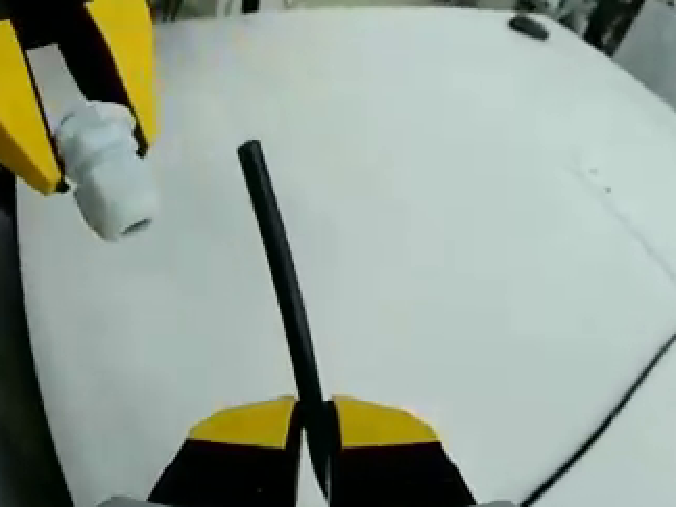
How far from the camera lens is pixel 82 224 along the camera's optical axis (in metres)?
0.298

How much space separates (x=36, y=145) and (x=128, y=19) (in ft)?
0.164

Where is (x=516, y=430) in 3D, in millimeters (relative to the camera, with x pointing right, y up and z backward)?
(123, -125, -271)

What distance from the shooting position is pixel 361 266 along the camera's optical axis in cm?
33.5

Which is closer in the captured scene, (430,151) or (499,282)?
(499,282)

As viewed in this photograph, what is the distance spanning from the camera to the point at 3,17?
0.076 meters

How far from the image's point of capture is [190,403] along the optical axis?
241 mm

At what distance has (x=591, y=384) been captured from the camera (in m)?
0.303

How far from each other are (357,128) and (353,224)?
0.456 ft

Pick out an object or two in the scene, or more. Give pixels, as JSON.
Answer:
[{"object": "cable", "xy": [280, 259]}]

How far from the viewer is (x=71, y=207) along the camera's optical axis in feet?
1.000

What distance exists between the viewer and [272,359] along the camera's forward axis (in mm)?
273

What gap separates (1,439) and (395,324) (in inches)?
10.79

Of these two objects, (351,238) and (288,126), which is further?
(288,126)

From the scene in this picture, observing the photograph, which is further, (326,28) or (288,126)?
(326,28)

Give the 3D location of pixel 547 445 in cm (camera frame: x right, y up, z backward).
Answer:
(14.8, -14.0, -26.6)

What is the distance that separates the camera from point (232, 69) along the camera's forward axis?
47.6cm

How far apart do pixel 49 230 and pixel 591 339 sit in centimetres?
45.0
